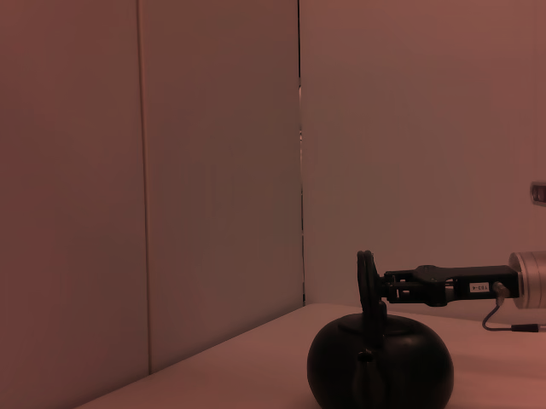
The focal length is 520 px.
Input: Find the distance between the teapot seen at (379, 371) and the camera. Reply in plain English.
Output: The camera sees the teapot seen at (379, 371) at a depth of 40.8 cm.
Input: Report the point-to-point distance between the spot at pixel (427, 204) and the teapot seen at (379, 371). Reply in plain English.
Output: The direct distance between the spot at pixel (427, 204) and the teapot seen at (379, 371) works out to 48.5 cm.
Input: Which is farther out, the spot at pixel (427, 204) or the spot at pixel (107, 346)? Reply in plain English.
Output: Between the spot at pixel (427, 204) and the spot at pixel (107, 346), the object deeper in the scene is the spot at pixel (427, 204).
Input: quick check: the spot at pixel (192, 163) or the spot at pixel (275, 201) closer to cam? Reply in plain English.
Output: Of the spot at pixel (192, 163) and the spot at pixel (275, 201), the shallower in depth is the spot at pixel (192, 163).
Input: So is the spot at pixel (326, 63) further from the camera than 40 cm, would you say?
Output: yes
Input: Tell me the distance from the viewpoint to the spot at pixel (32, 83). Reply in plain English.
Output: By my estimate, the spot at pixel (32, 83) is 49.1 cm from the camera.
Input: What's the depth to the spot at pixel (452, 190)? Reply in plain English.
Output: The distance between the lens and the spot at pixel (452, 190) is 82.1 cm.
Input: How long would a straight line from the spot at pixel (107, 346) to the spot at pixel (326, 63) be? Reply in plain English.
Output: The distance separating the spot at pixel (107, 346) and the spot at pixel (326, 63) is roughly 59.9 cm.
